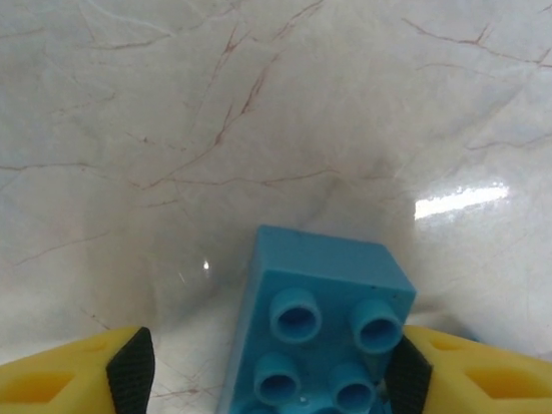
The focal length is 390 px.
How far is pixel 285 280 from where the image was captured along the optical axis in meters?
0.077

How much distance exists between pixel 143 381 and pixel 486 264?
0.284 feet

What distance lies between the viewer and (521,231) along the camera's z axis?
0.097 m

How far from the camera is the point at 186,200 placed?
0.285ft

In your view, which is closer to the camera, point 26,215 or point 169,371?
point 26,215

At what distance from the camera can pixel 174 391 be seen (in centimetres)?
10.8

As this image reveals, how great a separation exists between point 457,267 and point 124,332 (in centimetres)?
8.0

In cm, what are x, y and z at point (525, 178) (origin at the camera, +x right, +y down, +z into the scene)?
(5.8, -0.6, 9.2)

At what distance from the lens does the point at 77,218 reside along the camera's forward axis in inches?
3.40

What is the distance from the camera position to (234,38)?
75 mm

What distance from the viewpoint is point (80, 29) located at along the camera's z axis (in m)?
0.072

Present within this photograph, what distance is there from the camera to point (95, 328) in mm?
98

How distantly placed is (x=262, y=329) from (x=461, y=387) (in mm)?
37

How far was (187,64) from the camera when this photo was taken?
76 millimetres

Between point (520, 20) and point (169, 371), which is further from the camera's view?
point (169, 371)

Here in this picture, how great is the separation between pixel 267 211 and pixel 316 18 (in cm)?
4.1

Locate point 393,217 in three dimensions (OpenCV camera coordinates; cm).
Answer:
(2.7, 0.2, 9.3)

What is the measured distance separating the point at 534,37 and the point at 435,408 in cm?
7.4

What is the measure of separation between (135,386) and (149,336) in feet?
0.037

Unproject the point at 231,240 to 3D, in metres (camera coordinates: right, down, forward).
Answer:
(-0.010, 0.008, 0.092)
